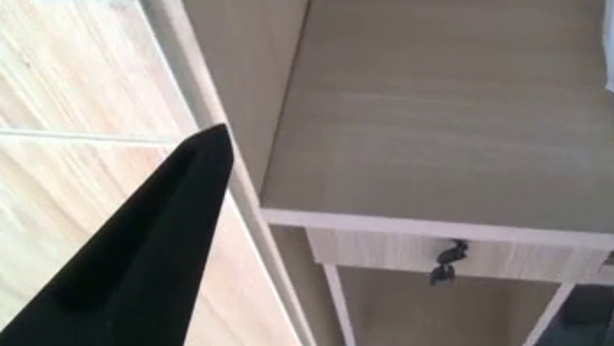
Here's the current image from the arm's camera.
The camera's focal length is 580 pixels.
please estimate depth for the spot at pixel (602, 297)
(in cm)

~108.4 cm

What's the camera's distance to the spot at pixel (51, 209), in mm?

~524 mm

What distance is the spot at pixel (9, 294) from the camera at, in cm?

~75.9 cm

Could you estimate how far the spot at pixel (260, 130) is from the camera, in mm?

~484 mm

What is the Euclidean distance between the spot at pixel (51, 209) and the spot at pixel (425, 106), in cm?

~33.2 cm

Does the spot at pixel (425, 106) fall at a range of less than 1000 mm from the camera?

yep

